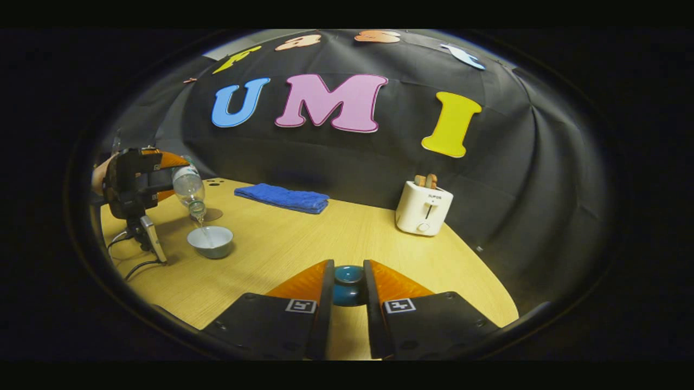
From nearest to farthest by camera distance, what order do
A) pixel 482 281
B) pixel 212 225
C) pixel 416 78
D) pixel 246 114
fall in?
1. pixel 482 281
2. pixel 212 225
3. pixel 416 78
4. pixel 246 114

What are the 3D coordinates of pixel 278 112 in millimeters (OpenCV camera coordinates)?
(-279, -398, 577)

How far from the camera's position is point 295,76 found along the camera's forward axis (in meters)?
0.512

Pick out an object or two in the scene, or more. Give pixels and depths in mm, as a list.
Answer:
- folded blue towel (282,197): 587 mm
- dark blue teacup lid (348,279): 121 mm
- white toaster (422,207): 429 mm

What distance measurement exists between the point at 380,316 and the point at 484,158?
709mm

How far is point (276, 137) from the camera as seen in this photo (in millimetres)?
621

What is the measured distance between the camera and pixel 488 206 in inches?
21.78

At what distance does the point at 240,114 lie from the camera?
0.588m

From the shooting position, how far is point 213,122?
24.14 inches

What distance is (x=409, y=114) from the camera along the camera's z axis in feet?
1.665

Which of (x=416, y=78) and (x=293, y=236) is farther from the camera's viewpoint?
(x=416, y=78)

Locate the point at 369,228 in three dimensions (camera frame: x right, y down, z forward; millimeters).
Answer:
(60, 93, 483)

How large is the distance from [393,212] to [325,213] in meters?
0.277

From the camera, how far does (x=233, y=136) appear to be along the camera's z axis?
63.7 centimetres

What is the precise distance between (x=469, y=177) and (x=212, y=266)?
792 mm

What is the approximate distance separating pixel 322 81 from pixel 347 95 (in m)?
0.130

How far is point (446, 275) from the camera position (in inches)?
10.64

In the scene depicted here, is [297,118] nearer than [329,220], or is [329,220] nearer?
[329,220]
